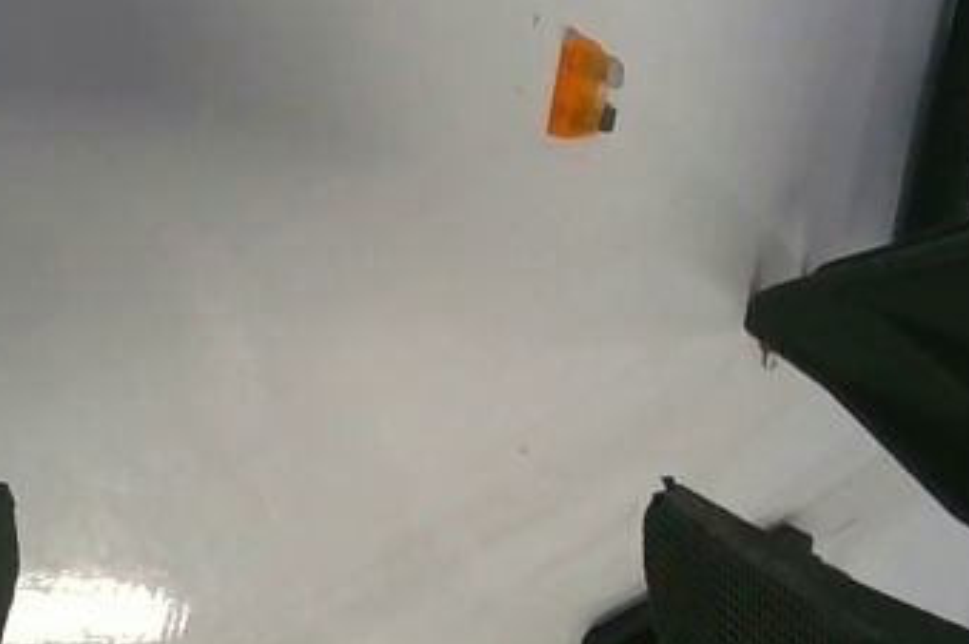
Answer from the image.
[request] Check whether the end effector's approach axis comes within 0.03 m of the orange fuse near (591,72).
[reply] no
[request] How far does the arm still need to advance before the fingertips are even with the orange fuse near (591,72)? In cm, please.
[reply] 10.9 cm along the approach axis.
